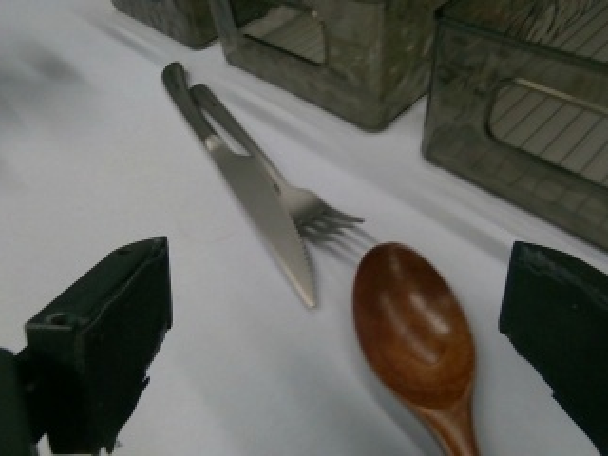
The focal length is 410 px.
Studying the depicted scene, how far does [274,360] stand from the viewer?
6.47 inches

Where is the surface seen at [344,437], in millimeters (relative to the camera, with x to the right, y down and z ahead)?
(14, 73, 144)

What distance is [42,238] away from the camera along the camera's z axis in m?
0.223

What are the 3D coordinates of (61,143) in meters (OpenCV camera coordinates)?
(-0.165, -0.058, 0.276)

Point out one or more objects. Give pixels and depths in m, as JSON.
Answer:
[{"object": "wooden spoon", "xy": [417, 333], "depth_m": 0.149}, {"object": "knife", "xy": [259, 200], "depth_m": 0.213}]

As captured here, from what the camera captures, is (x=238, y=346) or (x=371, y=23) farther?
(x=371, y=23)

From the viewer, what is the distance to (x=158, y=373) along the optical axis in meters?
0.167

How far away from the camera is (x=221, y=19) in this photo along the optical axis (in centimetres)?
28.1

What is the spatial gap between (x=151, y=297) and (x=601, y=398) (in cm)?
8.0

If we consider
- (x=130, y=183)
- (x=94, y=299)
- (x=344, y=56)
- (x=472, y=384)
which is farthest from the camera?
(x=130, y=183)

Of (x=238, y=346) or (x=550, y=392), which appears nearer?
(x=550, y=392)

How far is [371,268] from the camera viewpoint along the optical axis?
16.6cm

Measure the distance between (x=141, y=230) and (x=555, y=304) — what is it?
0.193 meters

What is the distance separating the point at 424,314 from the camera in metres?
0.153

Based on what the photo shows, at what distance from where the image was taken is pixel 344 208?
0.683 ft

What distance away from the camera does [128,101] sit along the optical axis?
0.977ft

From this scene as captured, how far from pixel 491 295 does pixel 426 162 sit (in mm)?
82

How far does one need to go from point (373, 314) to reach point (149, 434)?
9.5 centimetres
